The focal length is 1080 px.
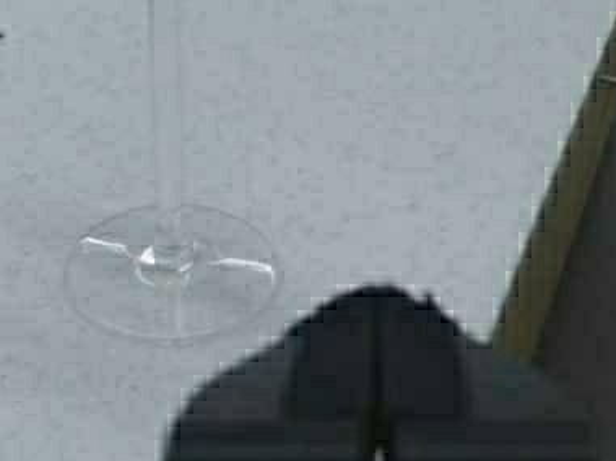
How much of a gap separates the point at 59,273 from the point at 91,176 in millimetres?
57

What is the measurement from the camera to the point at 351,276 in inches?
14.66

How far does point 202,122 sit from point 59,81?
0.068m

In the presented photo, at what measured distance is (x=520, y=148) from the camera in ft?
1.450

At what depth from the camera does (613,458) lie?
142.0 centimetres

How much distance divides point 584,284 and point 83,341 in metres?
1.467

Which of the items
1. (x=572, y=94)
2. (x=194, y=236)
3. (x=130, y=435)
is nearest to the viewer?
(x=130, y=435)

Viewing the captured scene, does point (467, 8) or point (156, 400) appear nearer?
point (156, 400)

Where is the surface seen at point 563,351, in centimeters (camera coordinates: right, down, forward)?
(38.3, 18.2, 159.0)

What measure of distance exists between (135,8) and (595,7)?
23.3cm

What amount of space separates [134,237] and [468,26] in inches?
8.85

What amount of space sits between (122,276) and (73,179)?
6.2 cm

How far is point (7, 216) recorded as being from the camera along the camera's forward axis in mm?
395

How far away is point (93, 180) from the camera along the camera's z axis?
0.413 meters

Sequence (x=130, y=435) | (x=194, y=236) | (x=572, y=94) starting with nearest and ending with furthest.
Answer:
(x=130, y=435) < (x=194, y=236) < (x=572, y=94)

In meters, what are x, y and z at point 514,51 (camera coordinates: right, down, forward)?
(0.098, -0.086, 0.510)

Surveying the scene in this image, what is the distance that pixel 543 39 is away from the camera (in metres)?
0.521

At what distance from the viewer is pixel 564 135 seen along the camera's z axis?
45.4 cm

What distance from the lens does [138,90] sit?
46.7 cm

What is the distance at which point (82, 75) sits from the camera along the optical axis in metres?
0.475

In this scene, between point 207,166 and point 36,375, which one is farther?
point 207,166

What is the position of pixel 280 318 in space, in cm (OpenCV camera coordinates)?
(-0.9, 2.9, 35.4)

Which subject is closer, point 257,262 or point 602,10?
point 257,262
